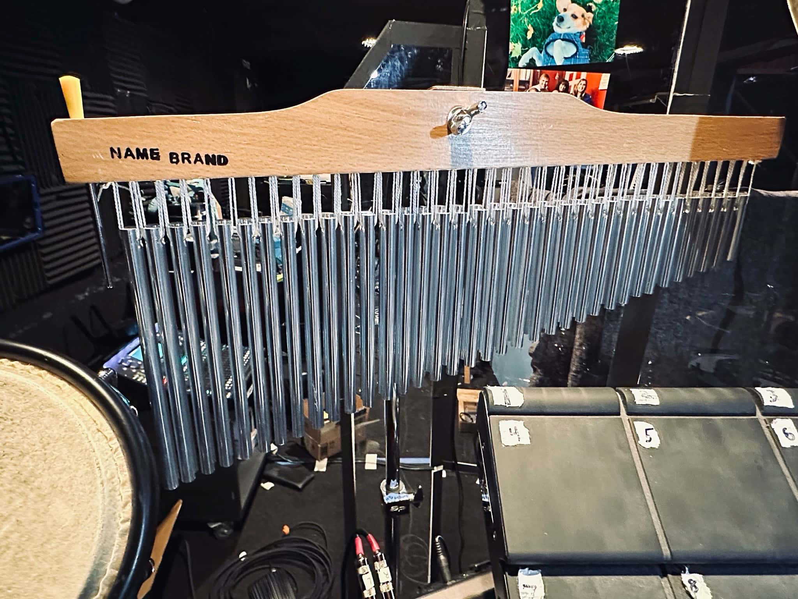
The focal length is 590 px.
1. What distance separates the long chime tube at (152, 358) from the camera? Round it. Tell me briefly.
Its depth is about 0.50 meters.
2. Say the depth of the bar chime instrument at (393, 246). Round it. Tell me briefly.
About 0.54 meters from the camera.
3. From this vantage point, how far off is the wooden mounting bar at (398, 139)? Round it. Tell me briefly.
Depth: 0.48 meters.
